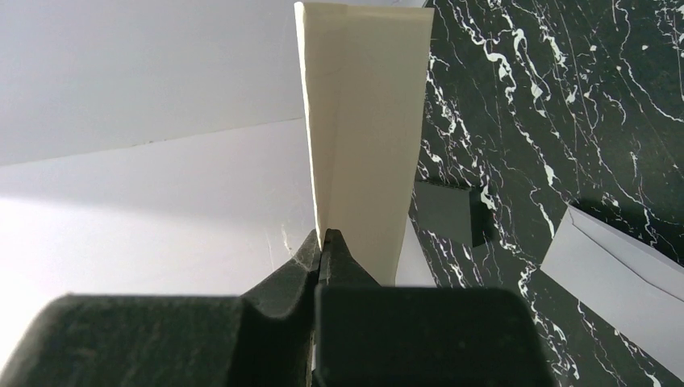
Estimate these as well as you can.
Measured from the camera, the closer of point (x=82, y=139) and the envelope seen at (x=613, y=274) is the envelope seen at (x=613, y=274).
The difference in camera distance, point (x=574, y=225) minus point (x=659, y=116), is 0.11 m.
Between point (x=129, y=54) and point (x=227, y=246), the one that lies farther from the camera is point (x=227, y=246).
Point (x=501, y=251) appears at a camera distance of 0.57 m.
From the viewpoint of this photo, point (x=214, y=64) is 0.64 m away.
